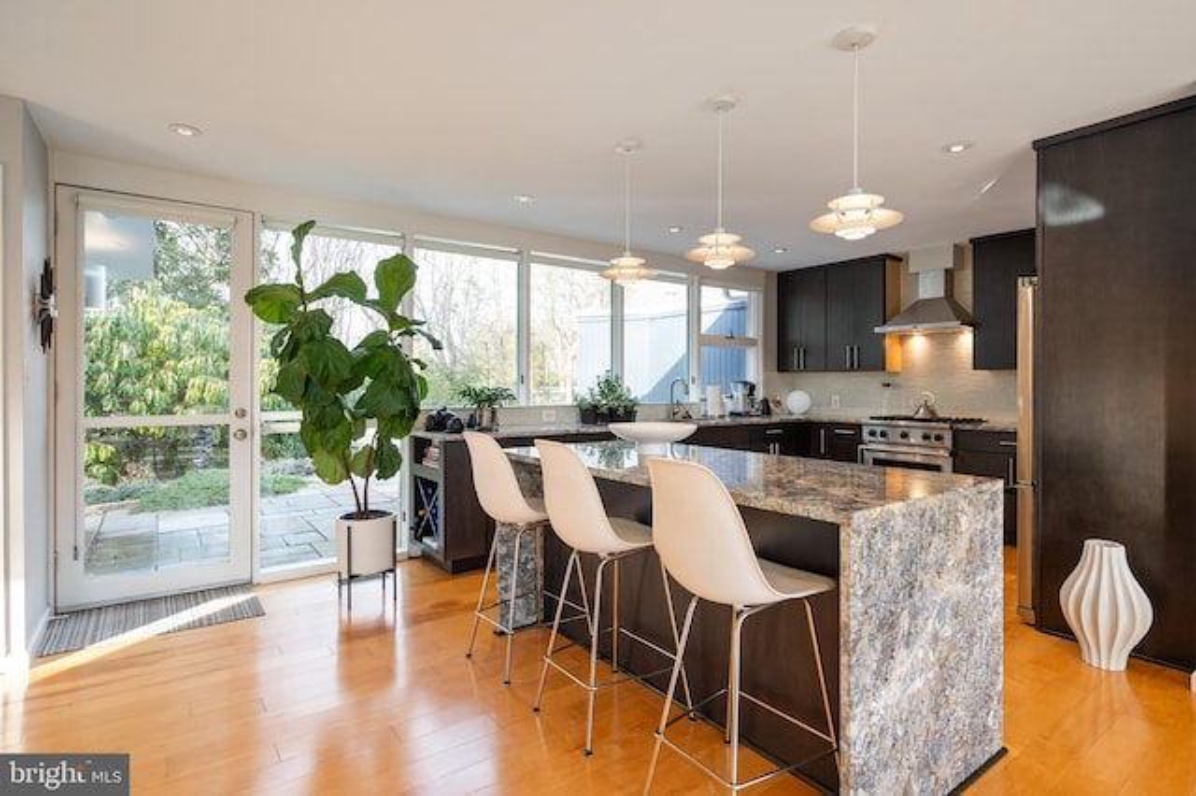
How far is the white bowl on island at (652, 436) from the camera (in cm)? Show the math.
Edges: (608, 428), (696, 428)
Physical size ≈ 39.4 cm
Size in pixels = 696 - 608 = 88 px
Focal length ≈ 640 px
Depth = focal length × physical size / size in pixels = 640 × 39.4 / 88 = 286.5 cm
